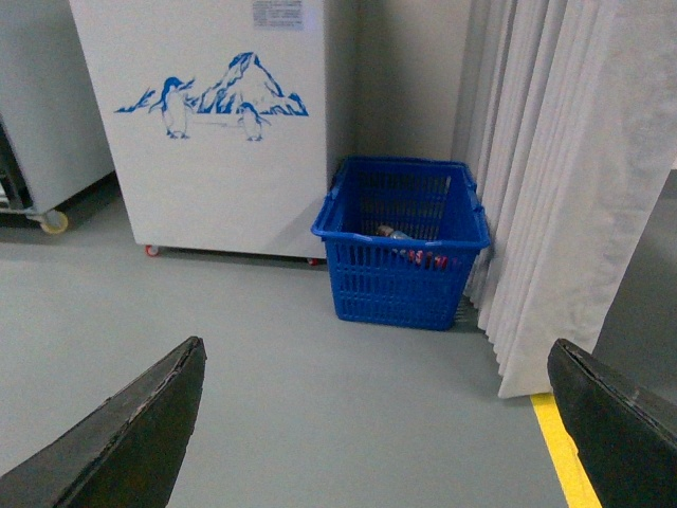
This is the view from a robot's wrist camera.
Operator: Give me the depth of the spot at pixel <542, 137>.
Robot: 23.7 inches
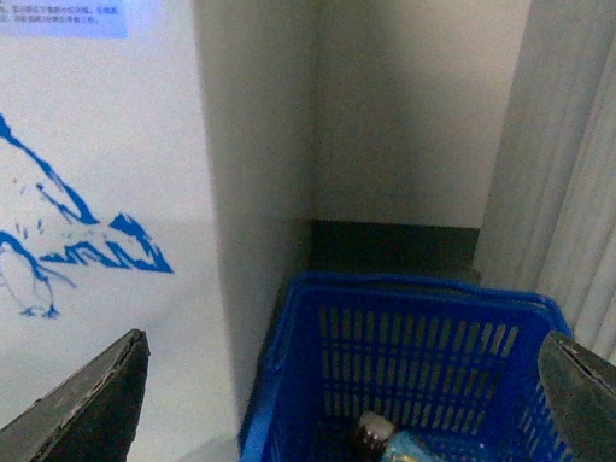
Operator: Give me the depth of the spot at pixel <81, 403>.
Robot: 2.9 inches
